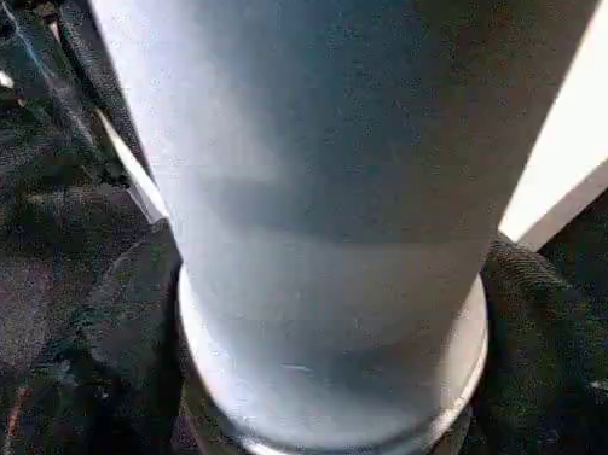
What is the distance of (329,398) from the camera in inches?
2.80

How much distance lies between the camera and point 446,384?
0.075 meters

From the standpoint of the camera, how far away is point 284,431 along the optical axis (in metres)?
0.073

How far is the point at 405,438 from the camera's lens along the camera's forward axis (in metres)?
0.073

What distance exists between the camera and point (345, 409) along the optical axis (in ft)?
0.234

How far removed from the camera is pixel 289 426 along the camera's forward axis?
0.238 ft

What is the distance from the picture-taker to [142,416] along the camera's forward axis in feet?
0.219

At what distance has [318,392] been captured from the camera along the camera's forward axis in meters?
0.071

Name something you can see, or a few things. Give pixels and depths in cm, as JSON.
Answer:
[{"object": "collar", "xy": [334, 398], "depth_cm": 7.1}]

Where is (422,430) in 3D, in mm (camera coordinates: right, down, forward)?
(18, 31, 74)
